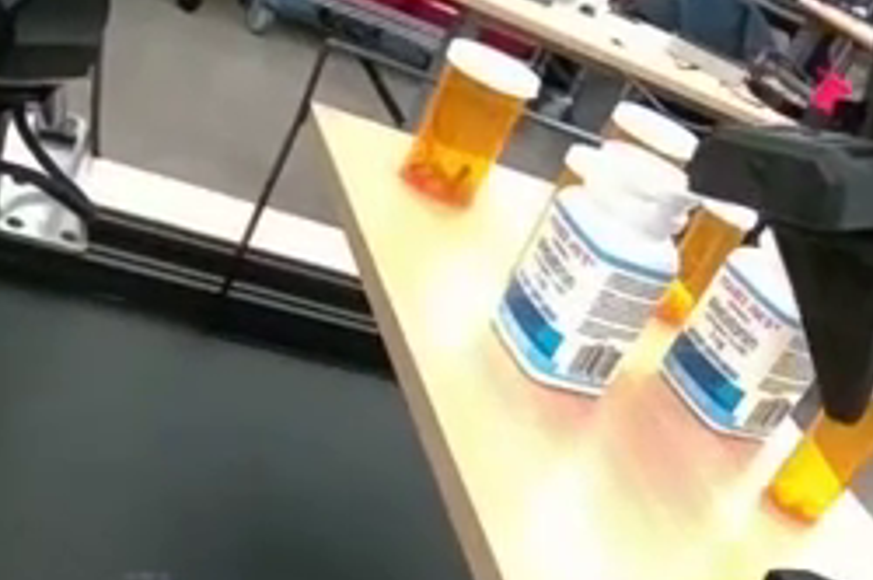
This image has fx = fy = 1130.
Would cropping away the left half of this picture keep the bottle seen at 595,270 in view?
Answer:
yes
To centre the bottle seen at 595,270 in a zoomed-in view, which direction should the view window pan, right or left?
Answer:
right
